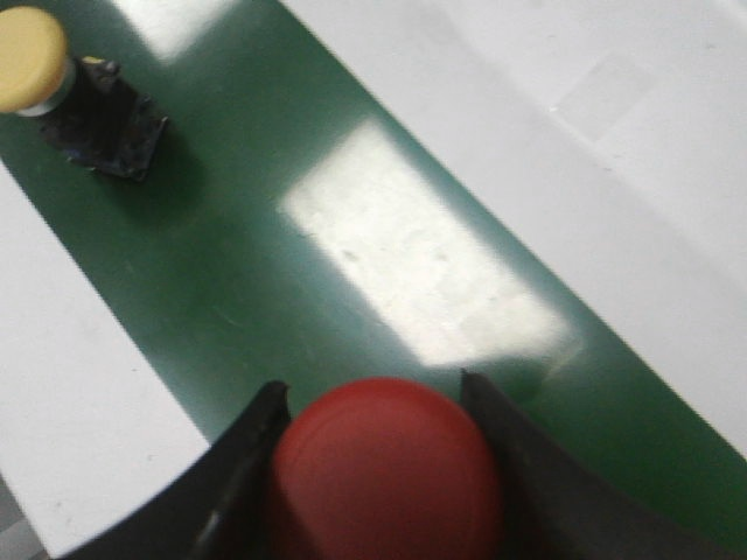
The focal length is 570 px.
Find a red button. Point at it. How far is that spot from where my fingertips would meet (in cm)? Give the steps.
Where the fingertips would meet: pixel (384, 424), depth ≈ 11.7 cm
Red button: pixel (385, 473), depth ≈ 8.4 cm
Forward = object depth - fingertip depth = 8.4 - 11.7 = -3.3 cm
Right of the fingertips ≈ -0.1 cm
Down from the fingertips ≈ -0.2 cm
Distance = √(forward² + right² + down²) = √((-3.3)² + (-0.1)² + (-0.2)²) = 3.3 cm
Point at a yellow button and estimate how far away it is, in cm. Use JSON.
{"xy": [32, 37], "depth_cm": 19.5}
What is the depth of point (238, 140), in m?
0.26
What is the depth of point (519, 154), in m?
0.31
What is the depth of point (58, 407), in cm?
32.5
